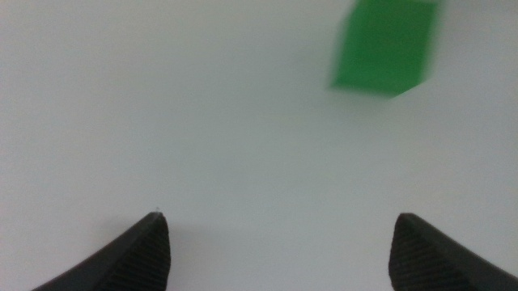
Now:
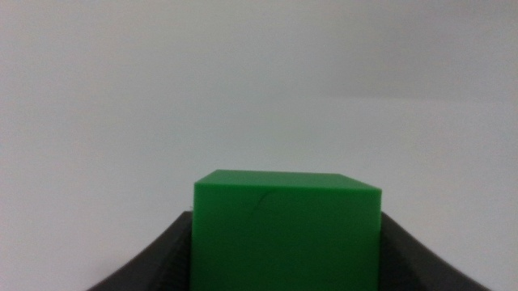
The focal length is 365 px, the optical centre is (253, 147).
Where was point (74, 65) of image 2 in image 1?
[120, 19]
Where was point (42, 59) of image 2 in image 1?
[92, 12]
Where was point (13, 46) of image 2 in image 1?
out of view
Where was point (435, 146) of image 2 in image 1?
[453, 115]
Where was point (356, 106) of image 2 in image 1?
hidden
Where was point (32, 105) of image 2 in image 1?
[82, 54]
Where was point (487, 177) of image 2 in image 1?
[501, 148]
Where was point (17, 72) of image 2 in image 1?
[70, 23]
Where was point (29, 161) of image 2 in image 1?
[77, 104]
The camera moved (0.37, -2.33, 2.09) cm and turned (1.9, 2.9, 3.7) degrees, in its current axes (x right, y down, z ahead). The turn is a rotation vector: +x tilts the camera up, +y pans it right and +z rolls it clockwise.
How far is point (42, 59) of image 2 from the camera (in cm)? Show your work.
Same point in image 1: (92, 12)
Lens distortion: small
Corrected for the turn = (92, 12) rotated by (-1.9, -2.9, -3.7) degrees = (63, 34)
Shift in y = 34 − 59 = -25 px
Pixels from centre = 34 − 147 = -113 px
Depth = (focal length × move down − pixels from centre × move ahead) / shift = (365 × (-2.33) − (-113) × 2.09) / (-25) = (-850.45 − (-236.17)) / (-25) = -614.28 / (-25) = 24.6 cm
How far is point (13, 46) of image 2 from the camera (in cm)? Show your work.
Same point in image 1: out of view, so can't triangulate
Estimated depth ≈ 24.8 cm
